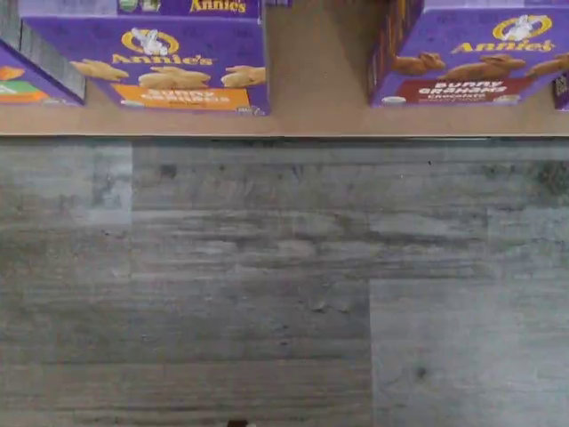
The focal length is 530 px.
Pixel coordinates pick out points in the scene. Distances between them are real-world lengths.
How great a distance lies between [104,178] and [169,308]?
15.2 cm

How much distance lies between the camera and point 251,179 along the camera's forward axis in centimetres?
56.8

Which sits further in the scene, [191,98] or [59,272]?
[59,272]

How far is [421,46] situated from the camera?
0.36 meters

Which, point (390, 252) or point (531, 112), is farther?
point (390, 252)

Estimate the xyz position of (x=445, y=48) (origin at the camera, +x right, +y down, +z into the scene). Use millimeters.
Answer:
(103, -117, 360)

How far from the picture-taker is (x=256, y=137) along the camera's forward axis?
1.669 ft

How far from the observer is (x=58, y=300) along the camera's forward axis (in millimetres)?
556

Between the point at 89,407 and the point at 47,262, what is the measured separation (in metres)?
0.15

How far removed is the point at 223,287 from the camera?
55.9cm

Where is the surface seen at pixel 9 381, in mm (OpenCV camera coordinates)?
(-289, 161, 550)

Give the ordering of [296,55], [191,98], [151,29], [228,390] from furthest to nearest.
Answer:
[228,390]
[296,55]
[191,98]
[151,29]

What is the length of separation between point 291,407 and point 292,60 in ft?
1.13

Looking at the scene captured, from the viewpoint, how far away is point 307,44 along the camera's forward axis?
50.6cm

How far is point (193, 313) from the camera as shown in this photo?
0.56m

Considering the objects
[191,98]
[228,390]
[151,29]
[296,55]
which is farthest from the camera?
[228,390]

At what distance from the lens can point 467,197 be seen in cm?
56.9

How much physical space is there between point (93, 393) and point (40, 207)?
0.20 meters

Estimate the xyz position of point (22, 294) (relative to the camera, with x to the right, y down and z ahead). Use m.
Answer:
(-0.278, 0.073, 0.556)

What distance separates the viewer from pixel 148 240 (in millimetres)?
562

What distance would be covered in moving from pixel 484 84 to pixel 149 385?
0.43 meters

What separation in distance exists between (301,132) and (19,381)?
15.03 inches

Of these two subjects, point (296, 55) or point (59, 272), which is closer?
point (296, 55)
